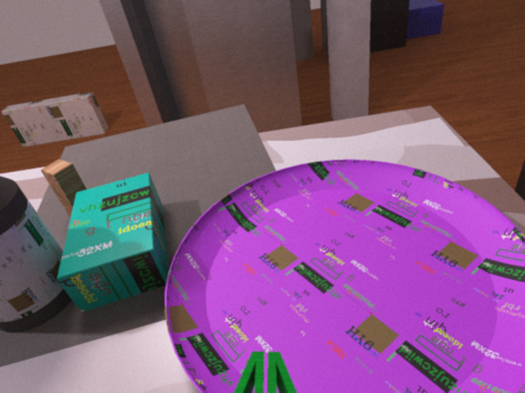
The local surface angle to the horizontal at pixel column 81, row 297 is 90 degrees.
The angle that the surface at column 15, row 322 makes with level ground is 89 degrees.
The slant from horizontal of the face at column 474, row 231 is 28 degrees.
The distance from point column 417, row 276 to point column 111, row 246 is 23.1 centimeters.
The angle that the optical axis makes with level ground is 37 degrees.
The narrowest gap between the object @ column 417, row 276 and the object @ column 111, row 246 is 0.7 centimeters.
